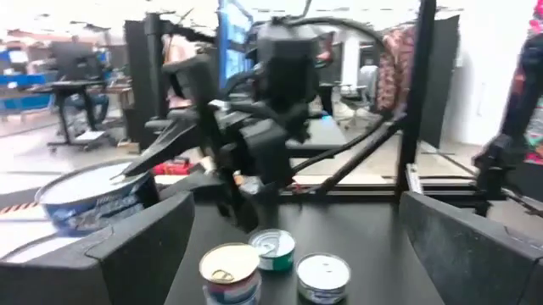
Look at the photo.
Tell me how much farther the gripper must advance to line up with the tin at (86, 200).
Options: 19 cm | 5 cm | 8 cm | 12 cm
8 cm
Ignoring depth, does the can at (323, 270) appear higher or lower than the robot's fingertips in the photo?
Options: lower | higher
lower
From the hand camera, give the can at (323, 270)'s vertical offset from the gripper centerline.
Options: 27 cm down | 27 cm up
27 cm down
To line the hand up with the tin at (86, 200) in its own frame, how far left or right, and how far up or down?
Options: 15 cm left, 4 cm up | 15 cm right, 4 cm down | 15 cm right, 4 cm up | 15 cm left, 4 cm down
15 cm left, 4 cm down
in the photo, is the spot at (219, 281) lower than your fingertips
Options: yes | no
yes
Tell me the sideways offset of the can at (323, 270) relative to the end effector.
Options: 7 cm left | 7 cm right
7 cm right
